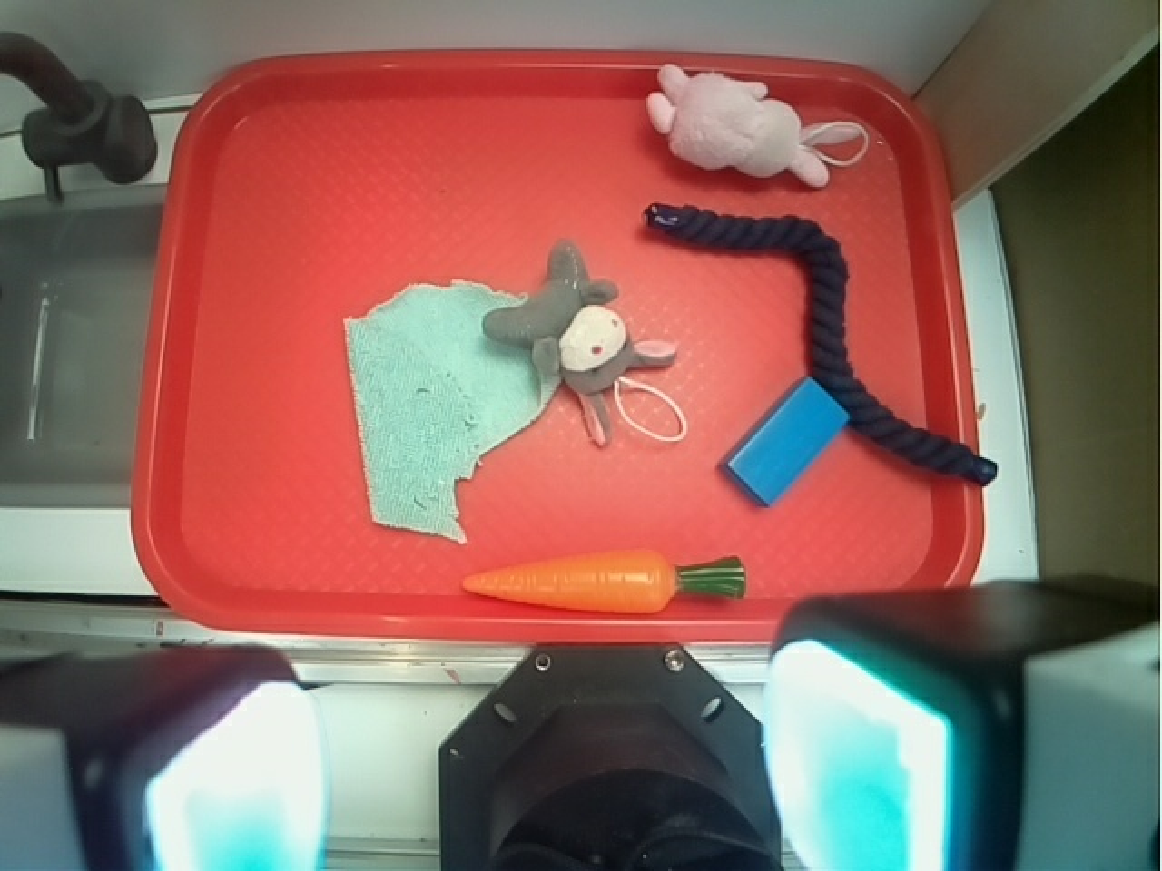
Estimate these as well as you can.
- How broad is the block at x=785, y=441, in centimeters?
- 3.1 cm
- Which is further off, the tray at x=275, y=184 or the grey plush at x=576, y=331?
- the tray
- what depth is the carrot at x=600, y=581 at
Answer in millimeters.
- 268 mm
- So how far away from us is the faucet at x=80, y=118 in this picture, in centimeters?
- 27.1 cm
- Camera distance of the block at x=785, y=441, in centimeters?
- 28.5 cm
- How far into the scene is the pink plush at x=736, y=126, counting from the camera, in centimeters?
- 28.2 cm
